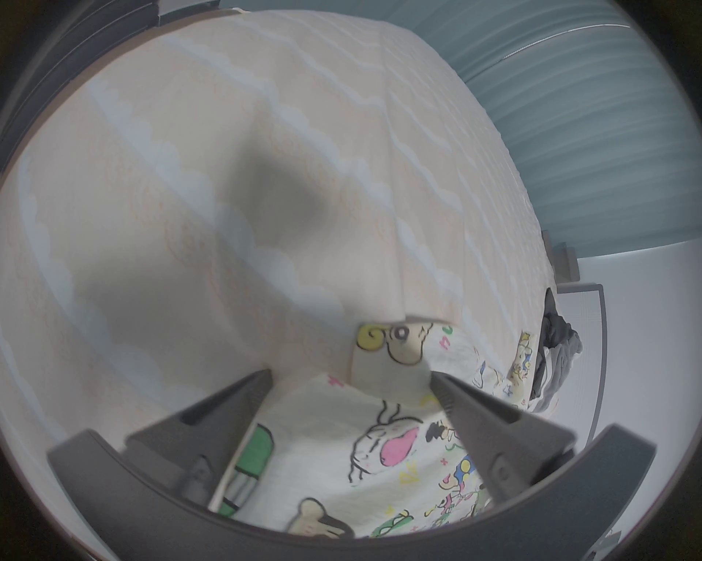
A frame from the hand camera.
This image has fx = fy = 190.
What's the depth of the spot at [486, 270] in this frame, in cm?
20.4 centimeters

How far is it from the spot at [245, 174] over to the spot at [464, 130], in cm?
39.3 centimeters

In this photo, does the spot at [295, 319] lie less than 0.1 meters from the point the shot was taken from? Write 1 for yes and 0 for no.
1

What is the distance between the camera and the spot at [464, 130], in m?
0.260 meters

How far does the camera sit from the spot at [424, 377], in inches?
3.7 inches

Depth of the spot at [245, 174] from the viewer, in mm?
76 millimeters

